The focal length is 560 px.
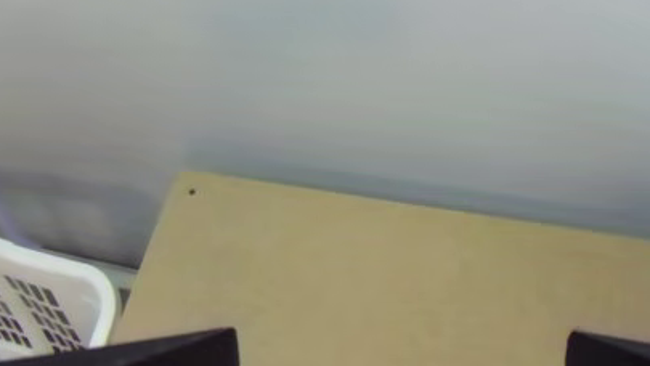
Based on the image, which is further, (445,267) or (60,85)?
(60,85)

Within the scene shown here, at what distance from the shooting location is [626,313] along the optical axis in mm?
474

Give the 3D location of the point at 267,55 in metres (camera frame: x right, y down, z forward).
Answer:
(-0.056, -0.120, 0.511)

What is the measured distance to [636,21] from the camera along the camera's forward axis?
1.319ft

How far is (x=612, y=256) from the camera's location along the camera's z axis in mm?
518

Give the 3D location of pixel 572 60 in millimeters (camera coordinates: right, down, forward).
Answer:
(217, -112, 449)

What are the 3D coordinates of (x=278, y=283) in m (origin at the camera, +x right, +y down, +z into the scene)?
(-0.044, 0.092, 0.508)

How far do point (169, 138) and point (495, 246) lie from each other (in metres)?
0.38

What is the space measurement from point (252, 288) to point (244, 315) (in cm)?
2.8

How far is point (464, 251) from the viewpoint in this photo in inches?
20.74

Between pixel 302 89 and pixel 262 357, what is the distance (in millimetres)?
254

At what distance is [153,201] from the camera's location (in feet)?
2.40

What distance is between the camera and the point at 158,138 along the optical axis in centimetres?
62.9

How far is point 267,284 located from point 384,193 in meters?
0.19

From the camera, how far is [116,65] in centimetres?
55.2

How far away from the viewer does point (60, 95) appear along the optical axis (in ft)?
1.97

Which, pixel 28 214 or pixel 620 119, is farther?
pixel 28 214

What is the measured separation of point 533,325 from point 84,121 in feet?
1.81

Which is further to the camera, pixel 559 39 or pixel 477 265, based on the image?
pixel 477 265

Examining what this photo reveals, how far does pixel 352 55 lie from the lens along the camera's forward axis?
0.49 meters

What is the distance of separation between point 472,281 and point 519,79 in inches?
7.67

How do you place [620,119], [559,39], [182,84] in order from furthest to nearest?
[182,84]
[620,119]
[559,39]

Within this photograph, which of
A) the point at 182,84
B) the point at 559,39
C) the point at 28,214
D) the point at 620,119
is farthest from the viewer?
the point at 28,214
